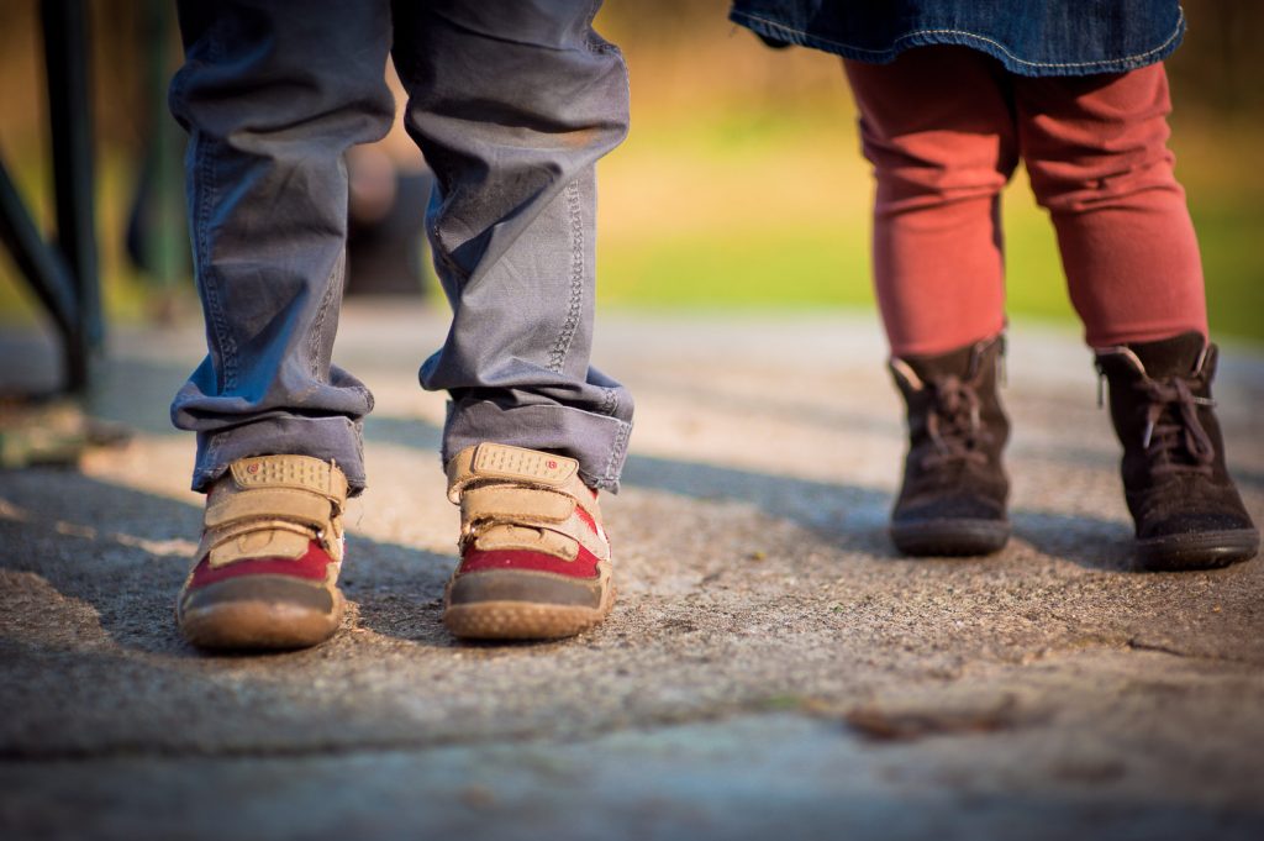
point (978, 298) → the tan sneaker @ (525, 547) length: 0.372 m
camera-to-brown leather boot @ (953, 455) distance: 1.228 m
estimated depth of the tan sneaker @ (525, 547): 1.036 m
Euclidean the red trousers @ (1069, 171)–the brown leather boot @ (953, 455): 0.189 m
